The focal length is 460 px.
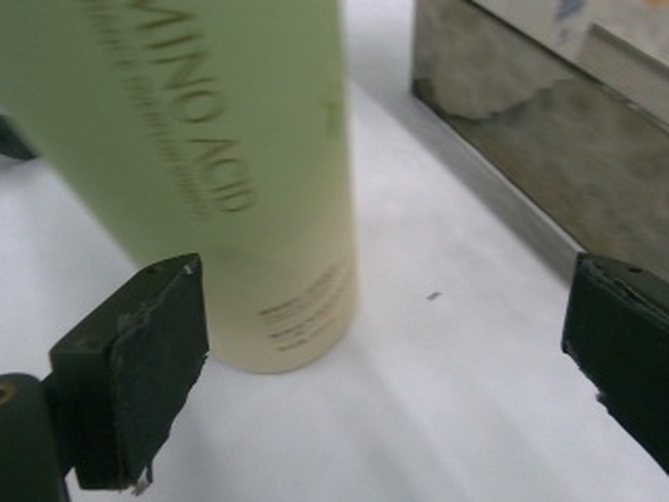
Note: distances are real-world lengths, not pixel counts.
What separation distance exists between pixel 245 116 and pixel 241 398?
134 millimetres

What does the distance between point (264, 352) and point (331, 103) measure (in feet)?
0.329

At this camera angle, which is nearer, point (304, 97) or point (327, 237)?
point (304, 97)

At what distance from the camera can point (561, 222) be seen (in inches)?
8.48

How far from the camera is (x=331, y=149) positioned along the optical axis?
4.60 inches

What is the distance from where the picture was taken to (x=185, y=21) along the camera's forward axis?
73 mm

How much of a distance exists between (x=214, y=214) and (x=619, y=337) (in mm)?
80

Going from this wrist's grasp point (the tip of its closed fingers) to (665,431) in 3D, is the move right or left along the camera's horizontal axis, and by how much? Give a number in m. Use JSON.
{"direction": "right", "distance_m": 0.040}

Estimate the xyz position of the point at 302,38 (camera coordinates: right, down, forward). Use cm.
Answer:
(-0.6, -4.2, 8.9)

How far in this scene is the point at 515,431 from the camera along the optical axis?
17.4 cm

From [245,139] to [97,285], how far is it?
169mm

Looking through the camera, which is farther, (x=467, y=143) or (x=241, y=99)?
(x=467, y=143)

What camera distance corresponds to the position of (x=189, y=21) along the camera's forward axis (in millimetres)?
73

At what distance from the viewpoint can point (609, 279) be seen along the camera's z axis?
3.18 inches

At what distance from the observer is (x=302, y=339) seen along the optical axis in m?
0.172

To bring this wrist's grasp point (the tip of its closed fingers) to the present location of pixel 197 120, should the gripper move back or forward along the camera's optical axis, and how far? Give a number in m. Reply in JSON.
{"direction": "back", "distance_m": 0.025}

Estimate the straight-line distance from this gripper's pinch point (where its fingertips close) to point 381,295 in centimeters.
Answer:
9.9

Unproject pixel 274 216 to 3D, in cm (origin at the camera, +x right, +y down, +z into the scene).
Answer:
(-1.5, -0.9, 11.5)

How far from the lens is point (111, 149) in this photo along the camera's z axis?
0.090 metres

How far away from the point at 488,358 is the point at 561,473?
0.049 metres

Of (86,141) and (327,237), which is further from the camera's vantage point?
(327,237)

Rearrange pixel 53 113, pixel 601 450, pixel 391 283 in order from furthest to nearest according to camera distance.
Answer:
pixel 391 283 > pixel 601 450 > pixel 53 113

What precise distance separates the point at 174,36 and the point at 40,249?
0.213 meters

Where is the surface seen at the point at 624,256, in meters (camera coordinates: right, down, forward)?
(0.123, 0.002, 0.189)

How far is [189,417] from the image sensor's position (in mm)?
187

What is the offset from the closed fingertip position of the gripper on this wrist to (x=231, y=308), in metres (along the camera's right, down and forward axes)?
(-0.044, 0.011, 0.030)

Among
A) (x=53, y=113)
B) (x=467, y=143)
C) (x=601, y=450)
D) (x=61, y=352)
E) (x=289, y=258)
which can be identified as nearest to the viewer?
(x=61, y=352)
